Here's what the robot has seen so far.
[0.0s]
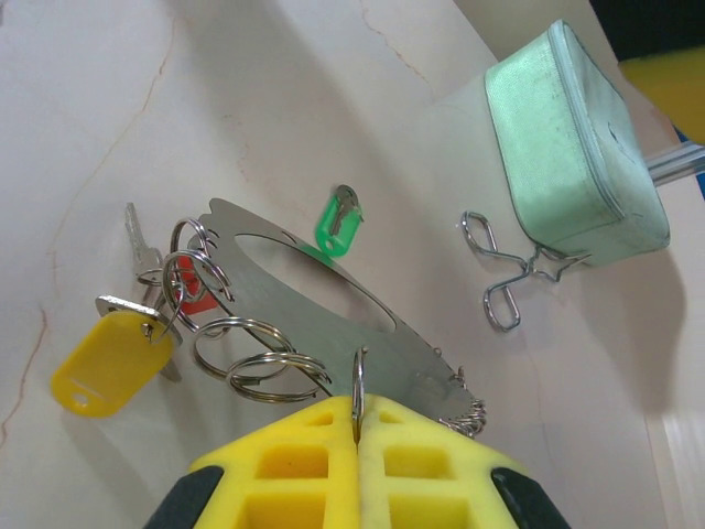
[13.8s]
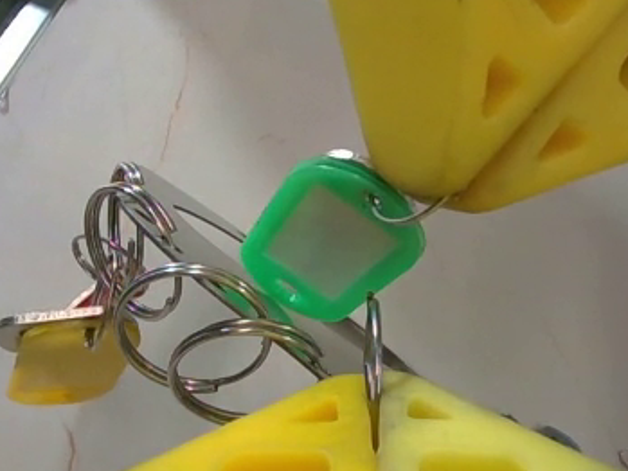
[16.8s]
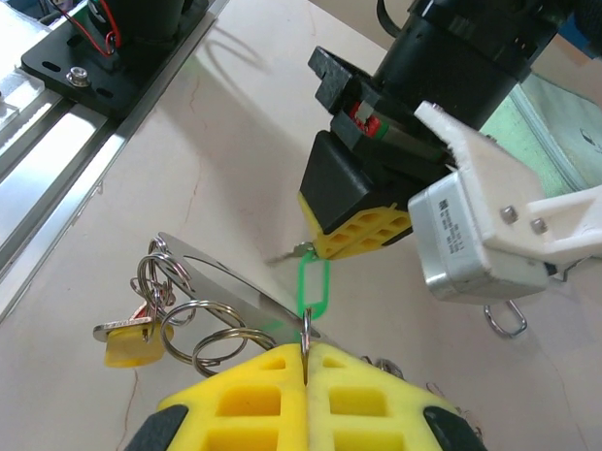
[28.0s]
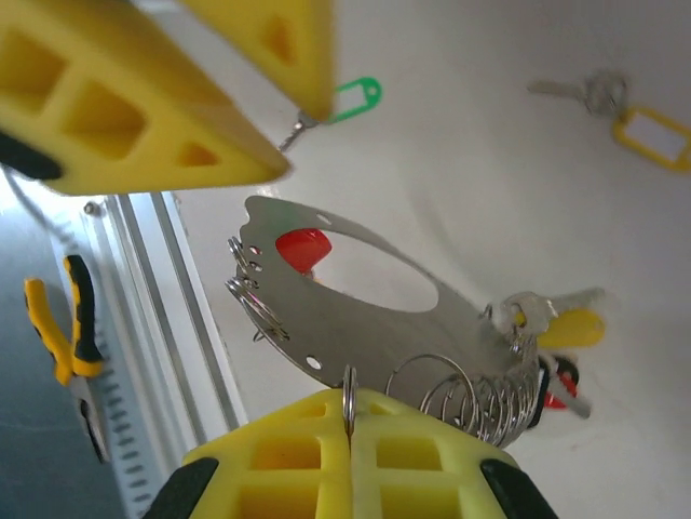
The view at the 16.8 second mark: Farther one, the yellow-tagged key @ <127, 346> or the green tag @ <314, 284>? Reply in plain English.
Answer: The green tag is further.
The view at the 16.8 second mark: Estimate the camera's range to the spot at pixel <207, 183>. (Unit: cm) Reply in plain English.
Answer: I'd say 27.0 centimetres.
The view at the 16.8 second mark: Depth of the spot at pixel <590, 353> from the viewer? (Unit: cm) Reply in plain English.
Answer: About 38.6 centimetres from the camera.
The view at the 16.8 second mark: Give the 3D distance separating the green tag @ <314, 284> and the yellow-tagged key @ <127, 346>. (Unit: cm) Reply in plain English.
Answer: Approximately 14.7 centimetres.
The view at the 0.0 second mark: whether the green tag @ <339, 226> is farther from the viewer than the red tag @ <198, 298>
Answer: Yes.
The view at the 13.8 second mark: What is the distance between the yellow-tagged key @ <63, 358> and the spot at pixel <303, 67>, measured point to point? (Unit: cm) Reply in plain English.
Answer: Roughly 17.9 centimetres in a straight line.
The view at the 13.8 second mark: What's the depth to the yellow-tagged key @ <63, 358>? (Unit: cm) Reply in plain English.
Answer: It's 15.3 centimetres away.
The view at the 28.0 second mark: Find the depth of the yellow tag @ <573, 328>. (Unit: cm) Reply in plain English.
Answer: It's about 23.8 centimetres away.
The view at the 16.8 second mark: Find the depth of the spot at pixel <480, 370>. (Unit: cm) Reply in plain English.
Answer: The spot at pixel <480, 370> sits about 29.9 centimetres away.
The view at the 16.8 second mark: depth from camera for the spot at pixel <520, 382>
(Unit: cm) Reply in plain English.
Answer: 31.4 centimetres or so.
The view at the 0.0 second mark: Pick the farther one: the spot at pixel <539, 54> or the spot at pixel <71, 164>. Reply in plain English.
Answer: The spot at pixel <539, 54>, by depth.
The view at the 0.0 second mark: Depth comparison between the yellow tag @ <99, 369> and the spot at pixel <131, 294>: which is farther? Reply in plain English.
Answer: the spot at pixel <131, 294>
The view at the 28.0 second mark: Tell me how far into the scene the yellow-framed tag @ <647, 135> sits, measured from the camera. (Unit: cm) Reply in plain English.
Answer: Roughly 23.1 centimetres from the viewpoint.
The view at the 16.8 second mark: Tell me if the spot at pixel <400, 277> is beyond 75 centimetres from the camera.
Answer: No.
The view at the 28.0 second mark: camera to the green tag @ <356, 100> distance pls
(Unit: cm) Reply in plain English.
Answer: Close to 28.4 centimetres.
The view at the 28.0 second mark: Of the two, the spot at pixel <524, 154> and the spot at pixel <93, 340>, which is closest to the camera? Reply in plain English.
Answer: The nearer one is the spot at pixel <524, 154>.
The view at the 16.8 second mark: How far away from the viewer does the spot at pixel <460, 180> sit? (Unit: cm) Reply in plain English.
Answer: Roughly 12.7 centimetres.
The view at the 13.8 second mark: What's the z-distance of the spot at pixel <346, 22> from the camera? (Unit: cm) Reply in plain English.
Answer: Roughly 8.3 centimetres.
